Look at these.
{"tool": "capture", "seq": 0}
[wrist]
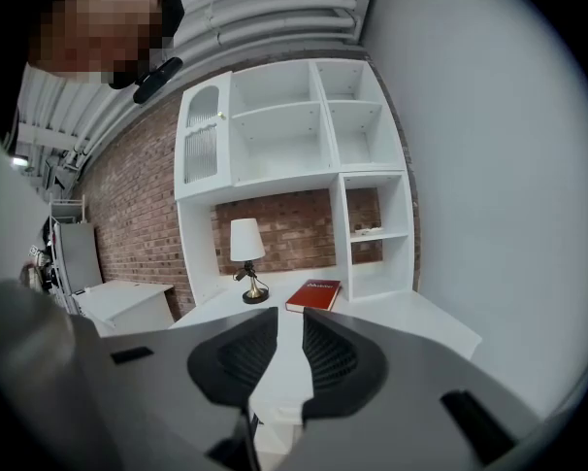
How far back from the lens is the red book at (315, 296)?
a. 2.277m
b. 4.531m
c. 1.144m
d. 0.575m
d
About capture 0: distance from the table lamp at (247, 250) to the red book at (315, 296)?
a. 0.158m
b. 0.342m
b
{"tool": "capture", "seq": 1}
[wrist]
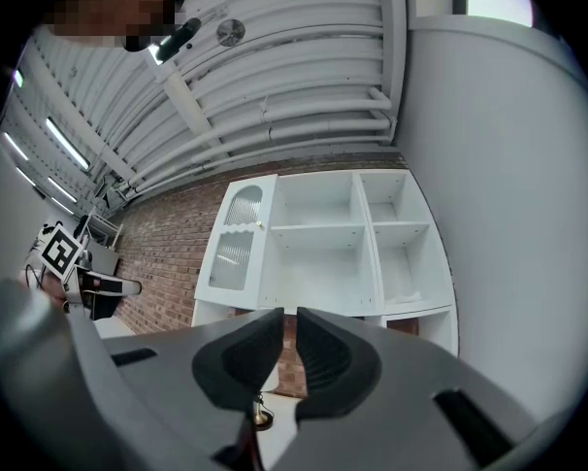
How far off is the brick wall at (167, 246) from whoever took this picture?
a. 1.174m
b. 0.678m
a
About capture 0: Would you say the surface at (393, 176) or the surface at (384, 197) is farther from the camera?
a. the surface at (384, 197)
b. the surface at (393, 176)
a
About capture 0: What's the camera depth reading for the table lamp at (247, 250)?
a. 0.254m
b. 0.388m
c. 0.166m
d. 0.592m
d
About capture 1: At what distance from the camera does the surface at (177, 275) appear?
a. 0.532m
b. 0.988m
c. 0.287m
b
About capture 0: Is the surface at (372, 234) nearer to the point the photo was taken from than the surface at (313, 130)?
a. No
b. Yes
b
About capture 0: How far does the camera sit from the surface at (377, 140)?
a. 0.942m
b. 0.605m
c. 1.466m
b
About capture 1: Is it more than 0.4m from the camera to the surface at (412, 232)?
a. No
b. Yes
b
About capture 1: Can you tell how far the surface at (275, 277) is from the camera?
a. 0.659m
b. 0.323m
a
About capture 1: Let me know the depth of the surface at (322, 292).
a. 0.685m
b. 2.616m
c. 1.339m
a
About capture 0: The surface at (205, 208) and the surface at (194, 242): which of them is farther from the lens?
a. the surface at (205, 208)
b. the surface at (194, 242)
a
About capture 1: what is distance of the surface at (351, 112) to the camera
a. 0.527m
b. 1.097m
b
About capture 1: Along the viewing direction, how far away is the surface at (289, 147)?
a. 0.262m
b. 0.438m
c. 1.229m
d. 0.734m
c
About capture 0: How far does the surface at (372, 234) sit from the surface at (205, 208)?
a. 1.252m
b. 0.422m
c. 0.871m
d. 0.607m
c
